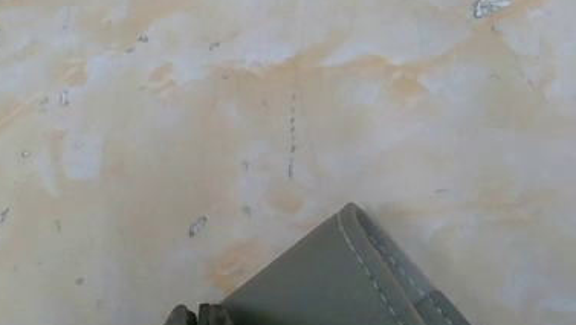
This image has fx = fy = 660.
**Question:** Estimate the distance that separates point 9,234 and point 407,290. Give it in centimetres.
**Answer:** 10.9

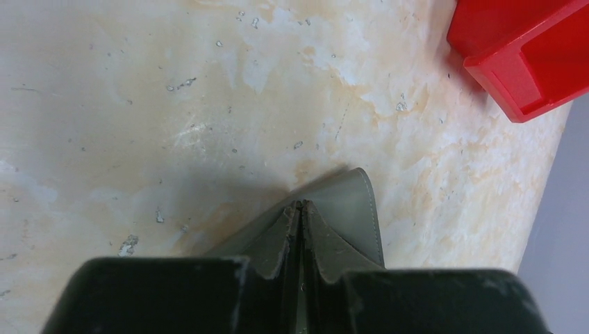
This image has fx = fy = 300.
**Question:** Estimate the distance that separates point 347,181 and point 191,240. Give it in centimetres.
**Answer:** 8.9

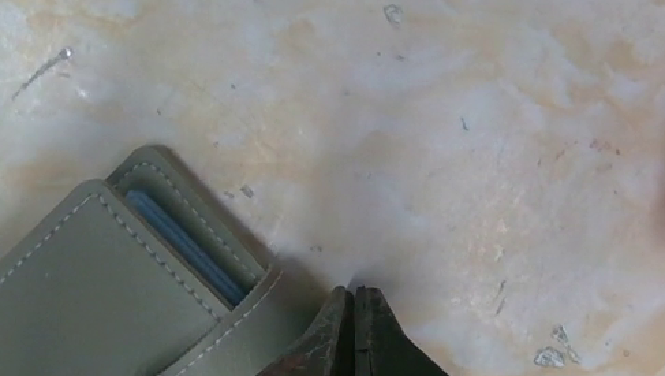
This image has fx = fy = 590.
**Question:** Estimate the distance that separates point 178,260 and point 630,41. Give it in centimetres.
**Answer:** 11.7

